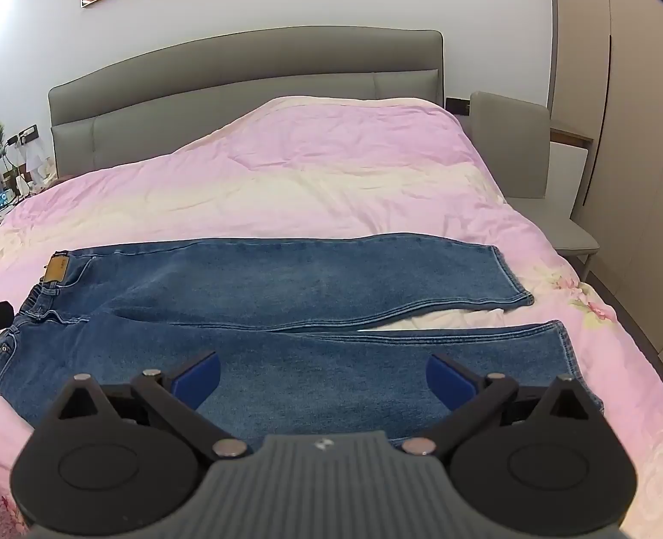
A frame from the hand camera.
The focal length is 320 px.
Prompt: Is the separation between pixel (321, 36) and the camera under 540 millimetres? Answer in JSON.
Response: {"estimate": false}

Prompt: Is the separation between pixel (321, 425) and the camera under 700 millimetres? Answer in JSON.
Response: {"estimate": true}

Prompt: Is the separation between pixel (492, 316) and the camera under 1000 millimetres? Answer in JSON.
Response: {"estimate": true}

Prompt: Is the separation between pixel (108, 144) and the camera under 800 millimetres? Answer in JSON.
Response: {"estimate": false}

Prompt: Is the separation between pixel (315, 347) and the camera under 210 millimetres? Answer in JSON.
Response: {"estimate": false}

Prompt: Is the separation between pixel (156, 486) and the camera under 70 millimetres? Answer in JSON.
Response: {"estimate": true}

